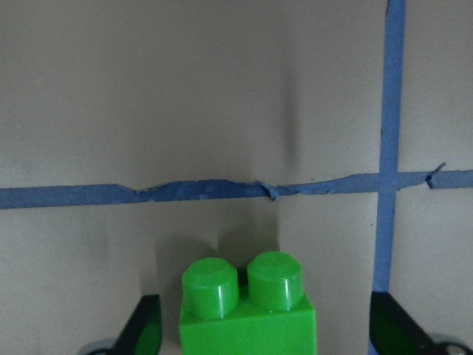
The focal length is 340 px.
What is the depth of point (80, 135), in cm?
16.3
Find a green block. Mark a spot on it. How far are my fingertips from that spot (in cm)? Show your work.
Where the fingertips would meet: at (264, 303), depth ≈ 16.0 cm
Green block: at (268, 319), depth ≈ 15.6 cm
Forward = object depth - fingertip depth = 15.6 - 16.0 = -0.4 cm
Right of the fingertips ≈ 0.2 cm
Down from the fingertips ≈ 0.6 cm
Distance = sqrt(forward^2 + right^2 + down^2) = sqrt((-0.4)^2 + 0.2^2 + 0.6^2) = 0.7 cm
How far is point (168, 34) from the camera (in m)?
0.157
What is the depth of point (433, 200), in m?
0.185
